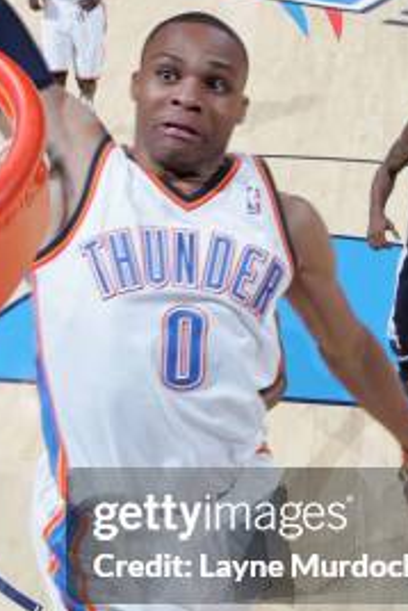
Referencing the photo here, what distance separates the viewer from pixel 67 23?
19.3ft

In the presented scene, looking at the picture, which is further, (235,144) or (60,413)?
(235,144)

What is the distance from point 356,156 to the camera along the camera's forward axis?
6.08 meters

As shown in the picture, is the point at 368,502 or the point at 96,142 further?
the point at 368,502

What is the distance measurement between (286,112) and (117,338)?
15.9 ft

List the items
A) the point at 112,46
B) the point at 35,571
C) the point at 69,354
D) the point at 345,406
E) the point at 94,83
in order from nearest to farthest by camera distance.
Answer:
the point at 69,354
the point at 35,571
the point at 345,406
the point at 94,83
the point at 112,46

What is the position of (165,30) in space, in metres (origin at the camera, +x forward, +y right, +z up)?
(2.14, -0.08, 0.53)

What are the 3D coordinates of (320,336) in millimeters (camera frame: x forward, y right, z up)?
(2287, 240, -64)

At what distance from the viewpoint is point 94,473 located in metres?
2.09

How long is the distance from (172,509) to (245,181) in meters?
0.66

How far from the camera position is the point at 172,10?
8.38 m

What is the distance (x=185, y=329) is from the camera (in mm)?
2031

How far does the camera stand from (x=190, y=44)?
210 cm

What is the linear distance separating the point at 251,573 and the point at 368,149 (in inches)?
164

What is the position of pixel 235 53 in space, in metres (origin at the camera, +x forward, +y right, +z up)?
(2.13, 0.06, 0.49)

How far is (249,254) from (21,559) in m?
1.80

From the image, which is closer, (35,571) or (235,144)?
(35,571)

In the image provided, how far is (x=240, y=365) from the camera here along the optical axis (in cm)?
209

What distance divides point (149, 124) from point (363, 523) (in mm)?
2003

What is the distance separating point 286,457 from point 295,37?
4.69 meters

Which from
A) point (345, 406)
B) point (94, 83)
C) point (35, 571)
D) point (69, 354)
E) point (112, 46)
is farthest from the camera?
point (112, 46)

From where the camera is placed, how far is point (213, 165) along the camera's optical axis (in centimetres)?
216

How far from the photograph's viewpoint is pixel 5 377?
14.3 feet
